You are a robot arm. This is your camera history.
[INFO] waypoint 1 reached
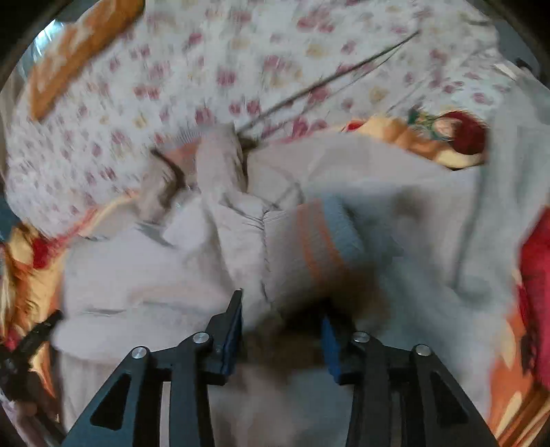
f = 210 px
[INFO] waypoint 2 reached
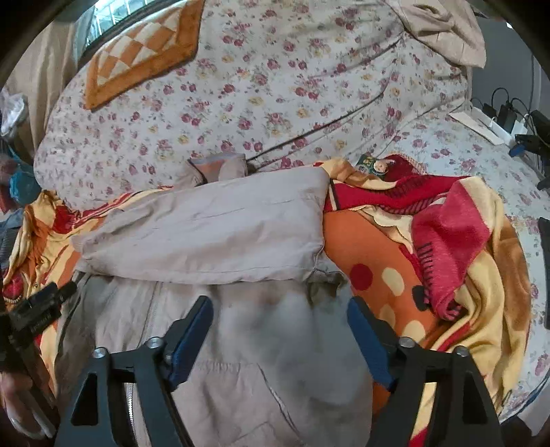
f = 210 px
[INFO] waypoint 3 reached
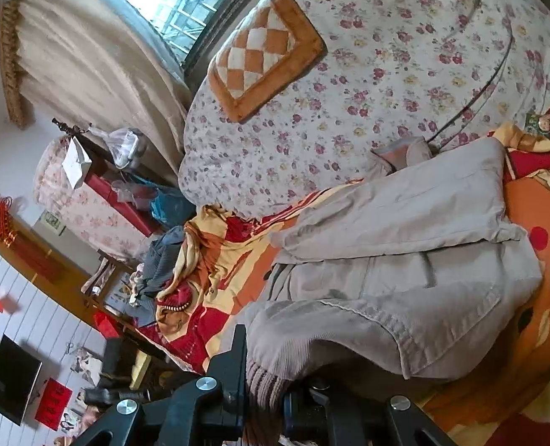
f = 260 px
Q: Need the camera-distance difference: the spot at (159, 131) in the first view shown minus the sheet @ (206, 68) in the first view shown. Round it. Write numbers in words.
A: four centimetres
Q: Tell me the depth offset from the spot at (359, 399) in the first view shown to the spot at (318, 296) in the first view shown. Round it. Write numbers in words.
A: five centimetres
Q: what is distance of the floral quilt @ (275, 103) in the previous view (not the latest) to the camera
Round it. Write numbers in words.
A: thirty-six centimetres
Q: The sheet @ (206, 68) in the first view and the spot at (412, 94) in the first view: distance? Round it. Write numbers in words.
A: twenty-eight centimetres
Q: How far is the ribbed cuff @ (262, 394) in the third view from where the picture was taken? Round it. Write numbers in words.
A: seven centimetres
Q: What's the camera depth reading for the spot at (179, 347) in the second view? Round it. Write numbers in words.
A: seven centimetres
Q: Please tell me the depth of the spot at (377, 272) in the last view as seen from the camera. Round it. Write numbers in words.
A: thirty-one centimetres
